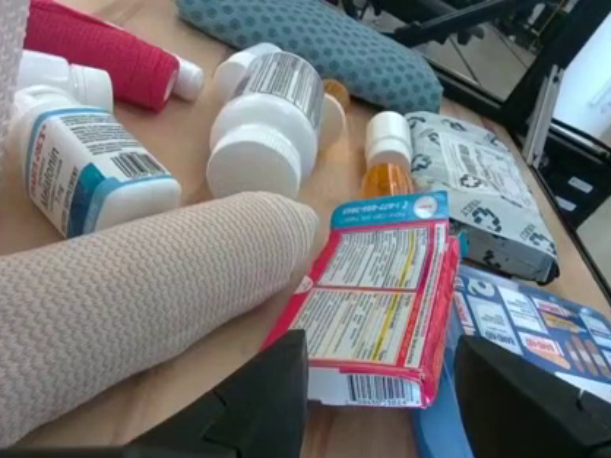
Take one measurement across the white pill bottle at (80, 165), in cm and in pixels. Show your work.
True span ≈ 5.1 cm
Opposite edges: (38, 207), (120, 126)
Apparent span = sqrt((120 - 38)^2 + (207 - 126)^2) = 115 px
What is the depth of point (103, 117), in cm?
21.7
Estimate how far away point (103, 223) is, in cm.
18.8
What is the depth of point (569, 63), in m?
0.716
